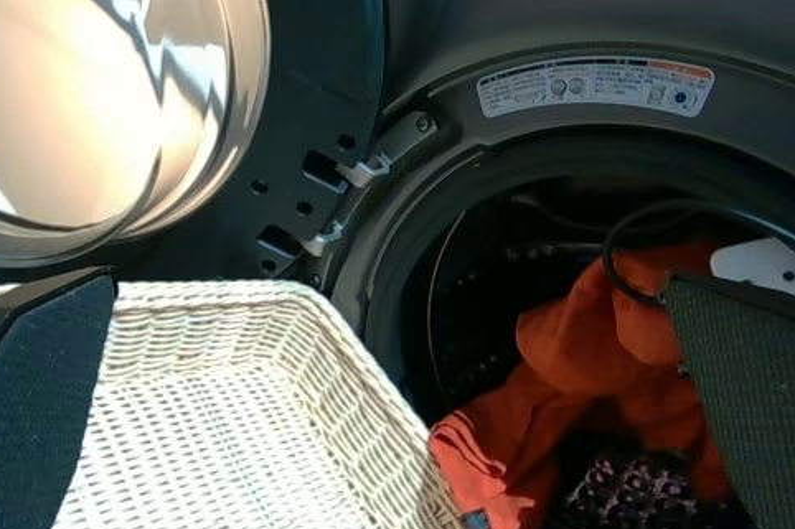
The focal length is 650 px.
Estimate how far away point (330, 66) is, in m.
0.36
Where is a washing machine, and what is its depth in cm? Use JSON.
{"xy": [239, 53], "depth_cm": 35.2}
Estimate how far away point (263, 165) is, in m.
0.40
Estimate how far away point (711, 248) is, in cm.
34.1
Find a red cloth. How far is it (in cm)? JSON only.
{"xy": [602, 353], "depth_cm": 38.8}
